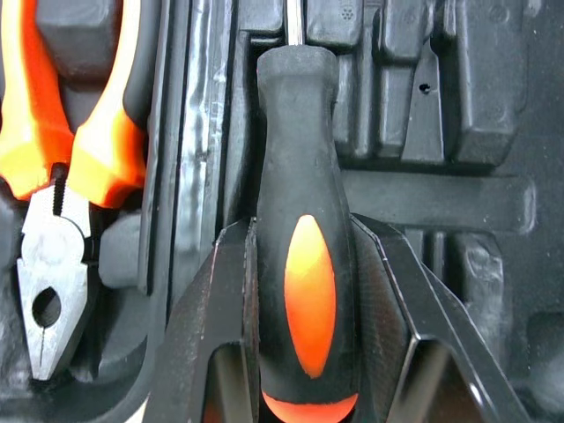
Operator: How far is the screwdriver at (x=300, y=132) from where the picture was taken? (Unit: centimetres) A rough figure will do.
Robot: 9 cm
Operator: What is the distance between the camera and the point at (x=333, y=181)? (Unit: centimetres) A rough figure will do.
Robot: 9 cm
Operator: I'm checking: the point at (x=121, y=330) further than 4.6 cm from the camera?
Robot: yes
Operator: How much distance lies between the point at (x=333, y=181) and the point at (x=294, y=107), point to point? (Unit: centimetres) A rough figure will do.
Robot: 2 cm
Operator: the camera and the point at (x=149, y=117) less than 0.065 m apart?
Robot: no
